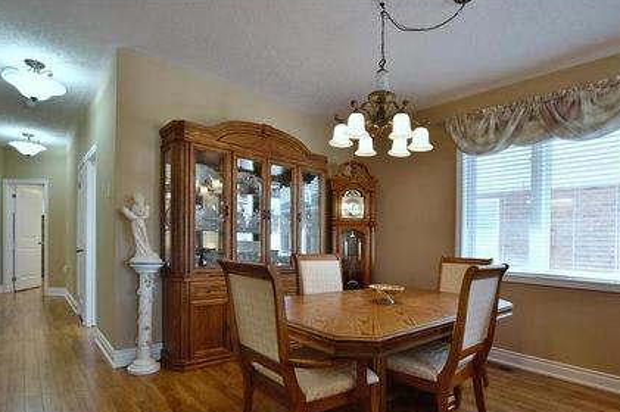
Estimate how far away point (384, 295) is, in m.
2.291
